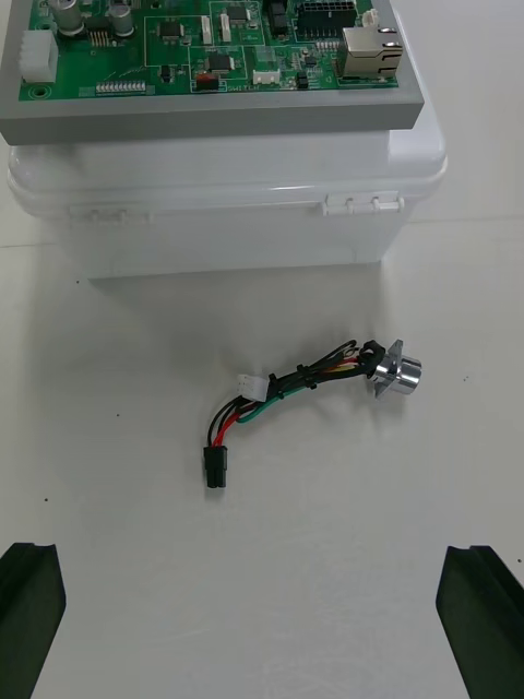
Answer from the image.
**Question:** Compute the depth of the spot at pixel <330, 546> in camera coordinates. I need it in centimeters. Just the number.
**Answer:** 27.2

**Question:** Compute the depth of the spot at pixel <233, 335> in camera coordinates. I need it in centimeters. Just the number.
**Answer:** 32.1

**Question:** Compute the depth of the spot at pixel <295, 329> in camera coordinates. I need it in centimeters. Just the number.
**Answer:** 32.6

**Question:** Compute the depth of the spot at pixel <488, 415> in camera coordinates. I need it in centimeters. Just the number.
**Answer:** 30.7

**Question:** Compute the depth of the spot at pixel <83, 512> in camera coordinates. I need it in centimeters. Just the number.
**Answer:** 27.1

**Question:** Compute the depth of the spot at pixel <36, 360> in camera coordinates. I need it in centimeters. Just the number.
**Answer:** 30.5

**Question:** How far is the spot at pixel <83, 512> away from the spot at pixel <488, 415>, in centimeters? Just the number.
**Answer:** 28.5

